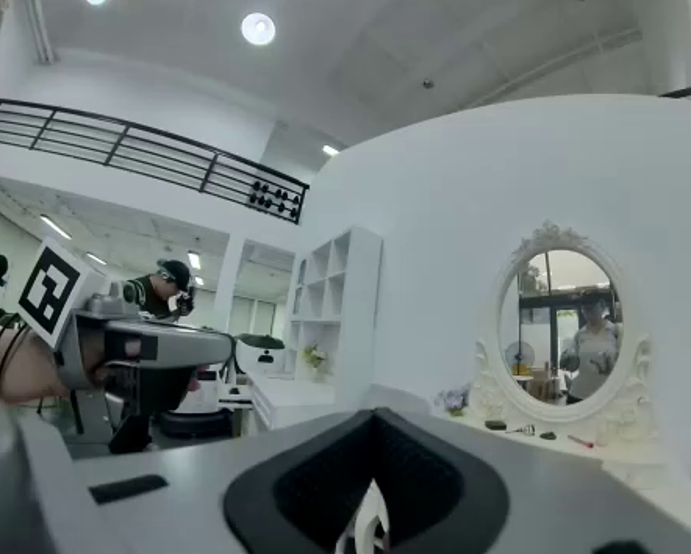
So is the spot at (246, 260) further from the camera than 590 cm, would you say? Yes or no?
No.
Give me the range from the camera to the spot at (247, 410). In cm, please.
162.4 cm.
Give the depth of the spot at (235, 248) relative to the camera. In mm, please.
3089 mm.
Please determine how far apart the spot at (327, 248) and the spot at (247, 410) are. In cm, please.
141.9 cm.
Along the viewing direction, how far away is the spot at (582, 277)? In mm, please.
599 mm.
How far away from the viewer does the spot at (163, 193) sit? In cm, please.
276.4 cm.
